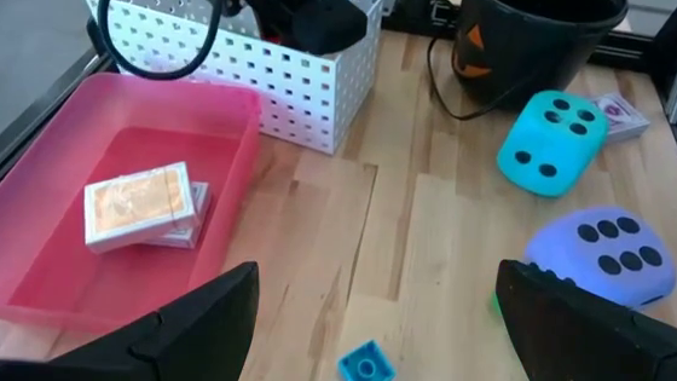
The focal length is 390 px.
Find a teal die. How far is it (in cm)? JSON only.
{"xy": [554, 142], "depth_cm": 37.8}
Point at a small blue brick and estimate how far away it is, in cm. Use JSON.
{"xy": [365, 368], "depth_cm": 30.1}
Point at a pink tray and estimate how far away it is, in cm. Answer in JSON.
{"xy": [132, 125], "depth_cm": 45.4}
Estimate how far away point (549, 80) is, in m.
0.439
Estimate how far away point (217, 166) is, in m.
0.427
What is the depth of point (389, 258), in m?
0.375
